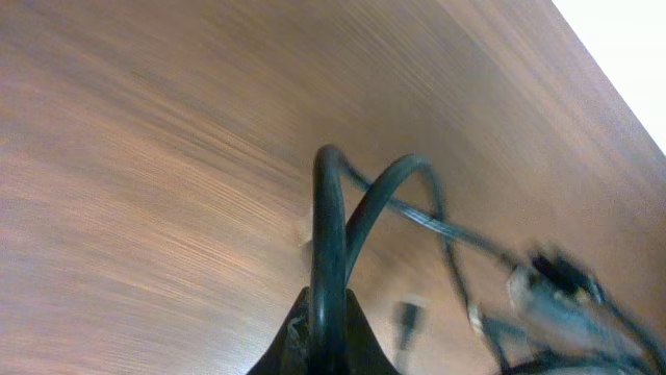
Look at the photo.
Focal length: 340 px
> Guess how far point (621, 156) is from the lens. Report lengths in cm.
57.5 centimetres
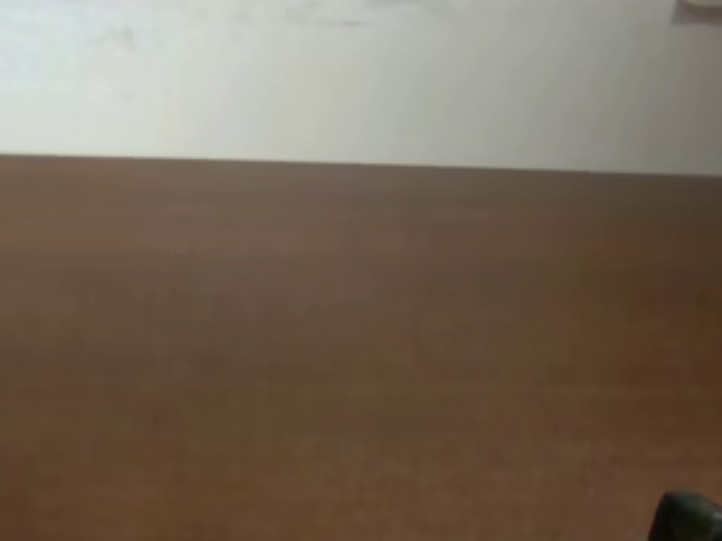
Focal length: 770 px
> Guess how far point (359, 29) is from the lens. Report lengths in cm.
57.9 centimetres
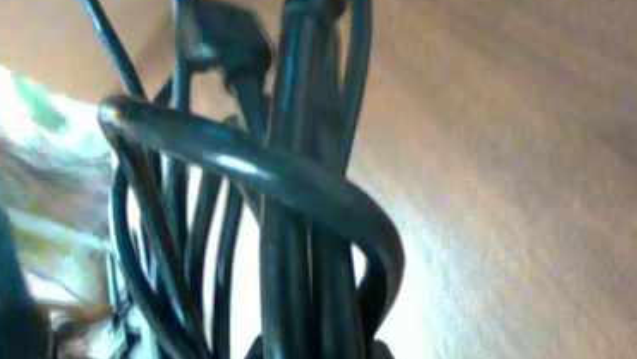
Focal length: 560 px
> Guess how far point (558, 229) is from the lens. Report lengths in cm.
26.1 centimetres
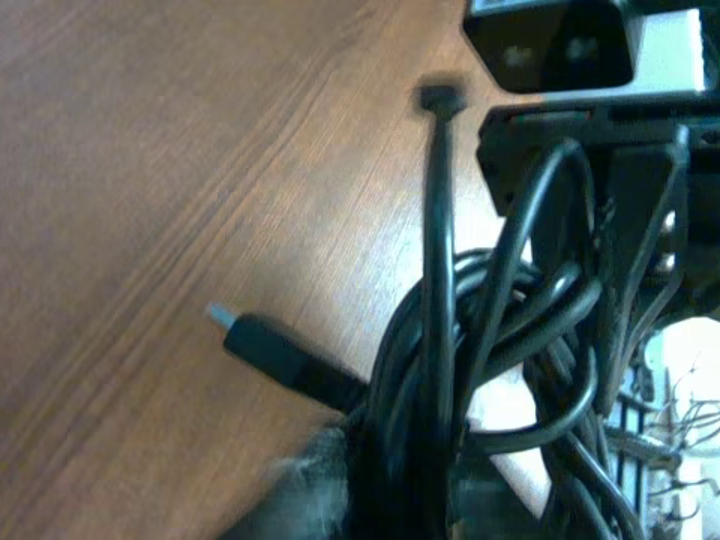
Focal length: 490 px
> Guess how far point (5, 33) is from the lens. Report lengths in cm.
35.5 centimetres
